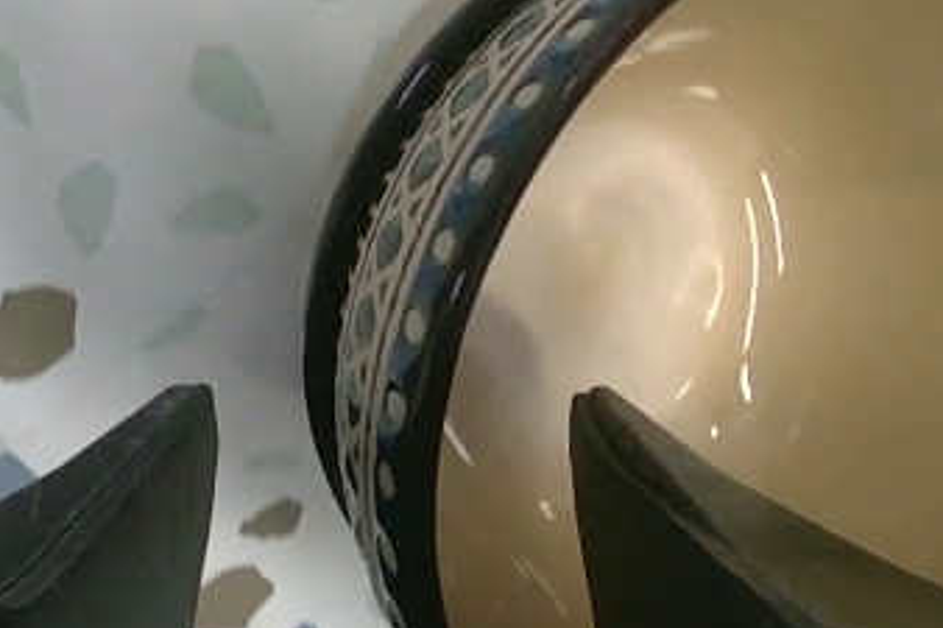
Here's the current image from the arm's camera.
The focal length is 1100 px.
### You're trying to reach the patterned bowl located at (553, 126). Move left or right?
right

